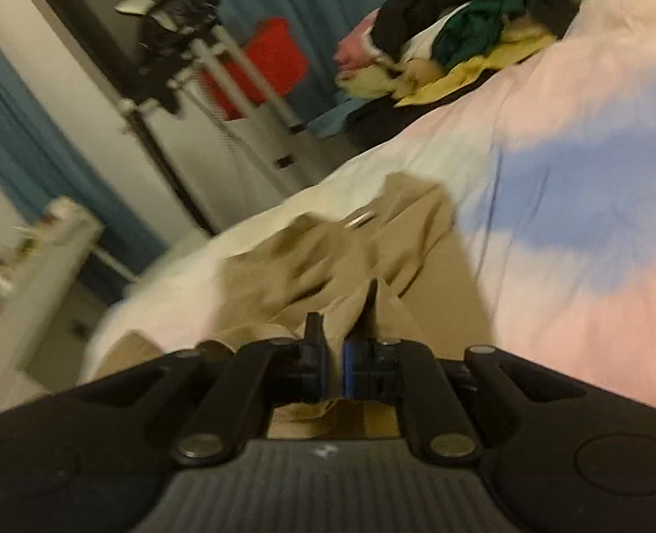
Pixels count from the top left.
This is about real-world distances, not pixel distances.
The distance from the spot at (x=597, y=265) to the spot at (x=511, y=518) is 27 centimeters.
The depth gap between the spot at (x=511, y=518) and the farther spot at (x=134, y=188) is 189 centimeters.
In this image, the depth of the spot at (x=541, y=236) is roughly 30 centimeters.
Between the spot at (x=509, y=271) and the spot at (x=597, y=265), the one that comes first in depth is the spot at (x=597, y=265).
